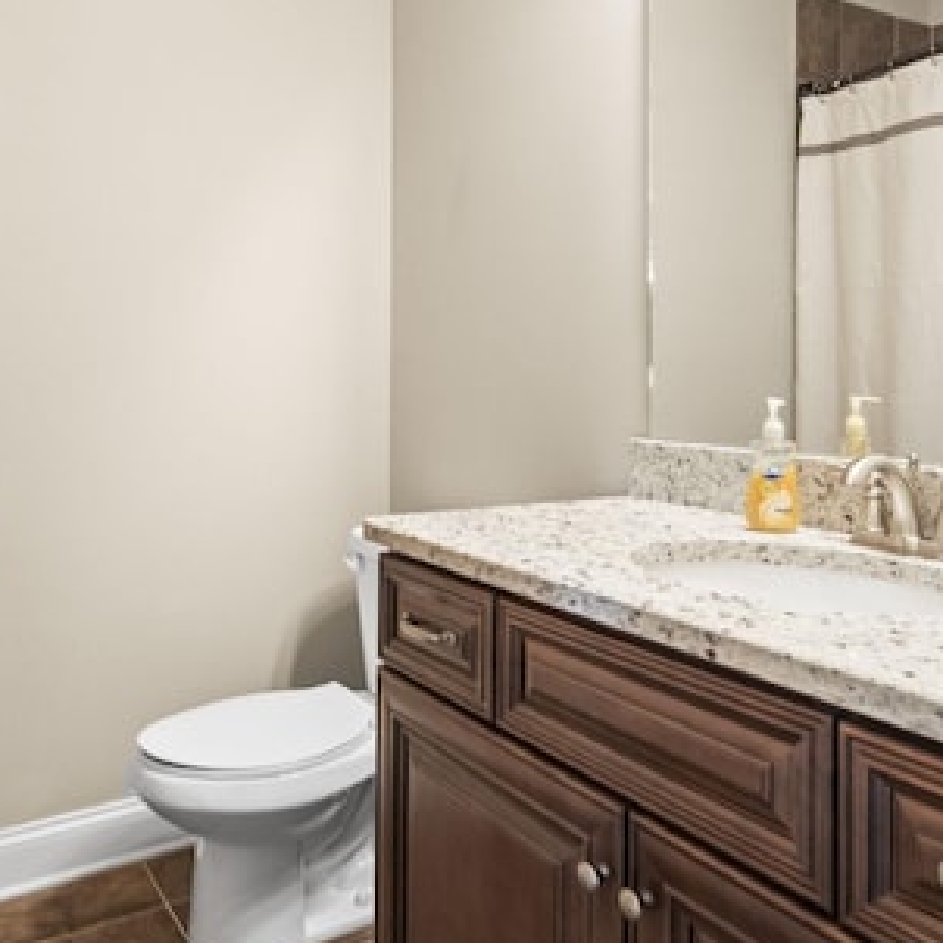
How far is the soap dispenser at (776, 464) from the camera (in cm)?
135.8
